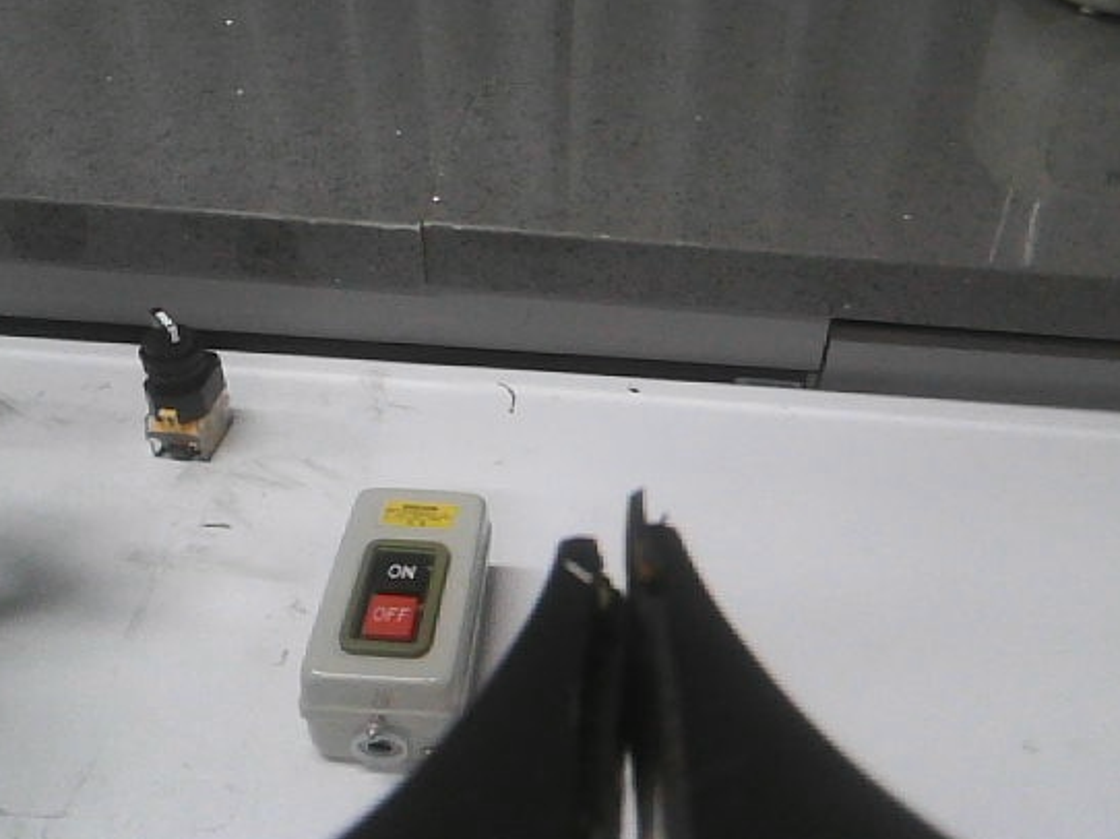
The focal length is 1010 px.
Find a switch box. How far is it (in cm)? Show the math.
Position in the image: (391, 651)
Opposite edges: (377, 767), (408, 490)
Apparent size = √((408 - 377)² + (767 - 490)²) = 279 px
Real size ≈ 10.7 cm
Depth = focal length × real size / apparent size = 1010 × 10.7 / 279 = 38.7 cm
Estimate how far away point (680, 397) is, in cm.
57.1
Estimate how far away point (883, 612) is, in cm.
45.6
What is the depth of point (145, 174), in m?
0.55
